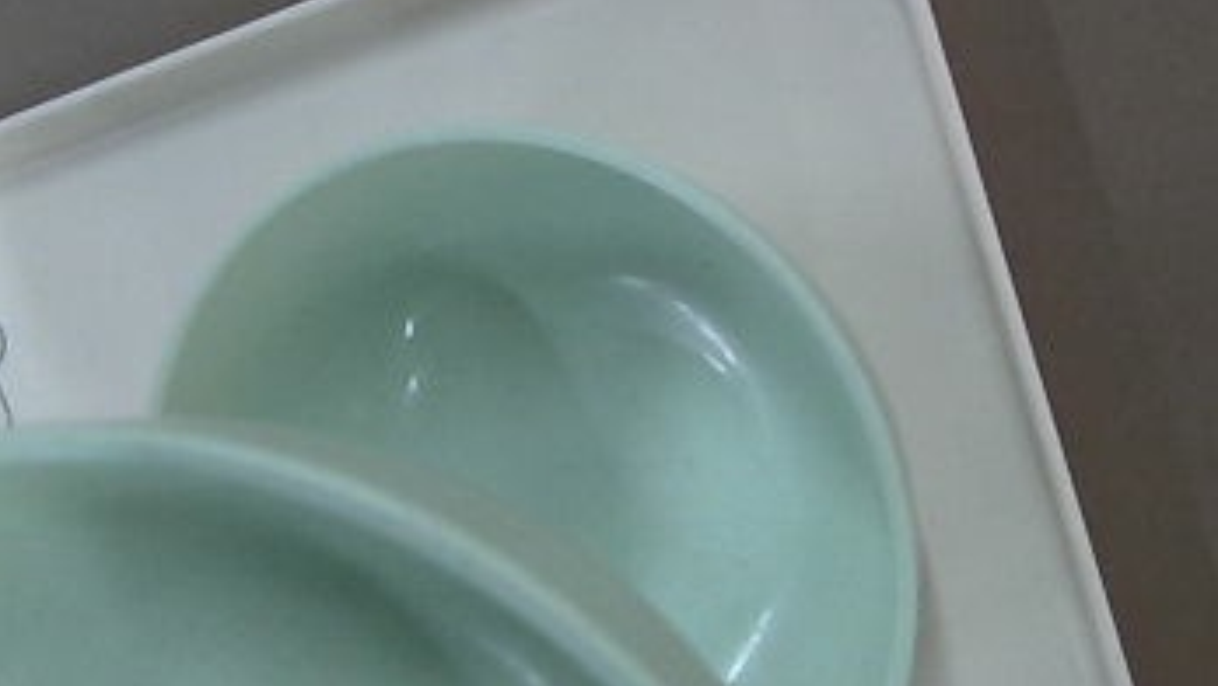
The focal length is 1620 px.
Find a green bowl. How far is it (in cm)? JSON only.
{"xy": [530, 316], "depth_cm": 29.4}
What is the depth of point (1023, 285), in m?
0.279
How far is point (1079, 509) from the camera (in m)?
0.279
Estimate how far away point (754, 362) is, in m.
0.281
